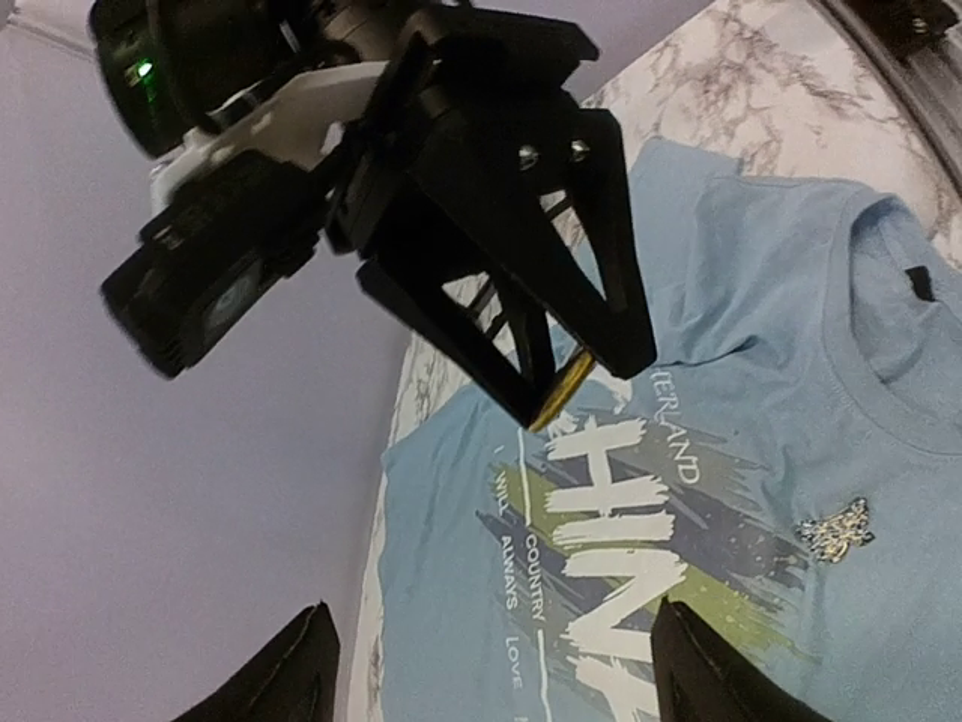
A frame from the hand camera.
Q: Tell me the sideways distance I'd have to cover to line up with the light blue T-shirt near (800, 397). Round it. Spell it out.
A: Eighteen centimetres to the right
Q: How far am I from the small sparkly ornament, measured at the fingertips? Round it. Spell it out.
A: Twenty-one centimetres
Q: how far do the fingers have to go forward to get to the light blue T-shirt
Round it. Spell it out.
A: Sixteen centimetres
